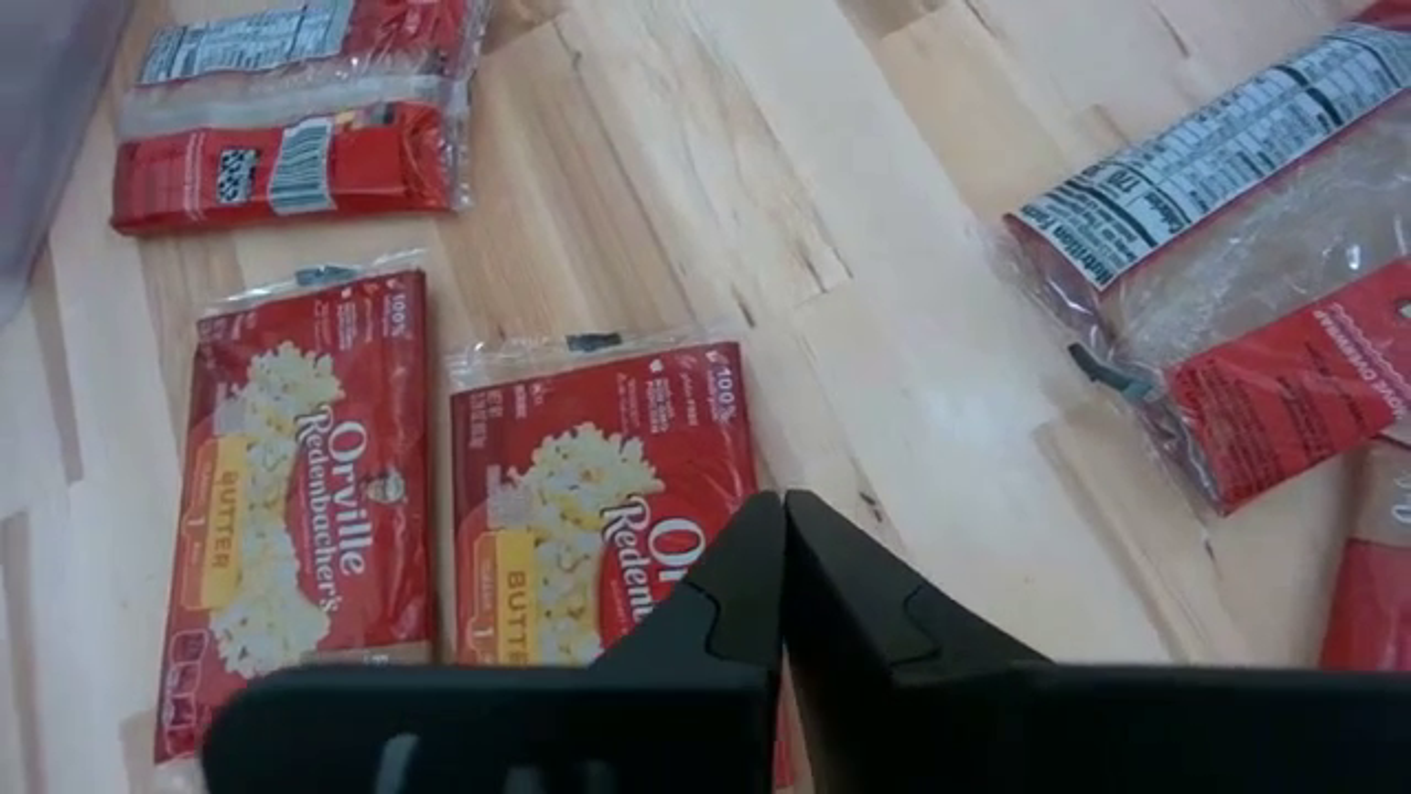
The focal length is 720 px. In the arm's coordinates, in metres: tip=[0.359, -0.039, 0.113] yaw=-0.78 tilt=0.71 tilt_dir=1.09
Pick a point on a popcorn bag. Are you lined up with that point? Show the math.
Popcorn bag: pixel (300, 581)
Spot straight below the gripper: (842, 575)
Offset right in the image ≈ -0.179 m
Offset up in the image ≈ -0.001 m
Image right, in the arm's axes = (cos(yaw), sin(yaw)) = (cos(-0.78), sin(-0.78)) = (0.711, -0.703)
Image up, in the arm's axes = (-sin(yaw), cos(yaw)) = (0.703, 0.711)
Move = offset right × image right + offset up × image up = -0.179 × (0.711, -0.703) + (-0.001) × (0.703, 0.711) = (-0.128, 0.125) m
New position = tip + move = (0.359, -0.039) + (-0.128, 0.125) = (0.231, 0.086) m
Length of the move = √((-0.128)² + 0.125²) = 0.179 m
Lined up (within 0.02 m)? 0.179 ≥ 0.02, so no
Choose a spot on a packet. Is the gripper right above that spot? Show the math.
Packet: pixel (296, 113)
Spot straight below the gripper: (842, 575)
Offset right in the image ≈ -0.206 m
Offset up in the image ≈ 0.181 m
Image right, in the arm's axes = (cos(yaw), sin(yaw)) = (cos(-0.78), sin(-0.78)) = (0.711, -0.703)
Image up, in the arm's axes = (-sin(yaw), cos(yaw)) = (0.703, 0.711)
Move = offset right × image right + offset up × image up = -0.206 × (0.711, -0.703) + 0.181 × (0.703, 0.711) = (-0.019, 0.274) m
New position = tip + move = (0.359, -0.039) + (-0.019, 0.274) = (0.340, 0.235) m
Length of the move = √((-0.019)² + 0.274²) = 0.275 m
Lined up (within 0.02 m)? 0.275 ≥ 0.02, so no
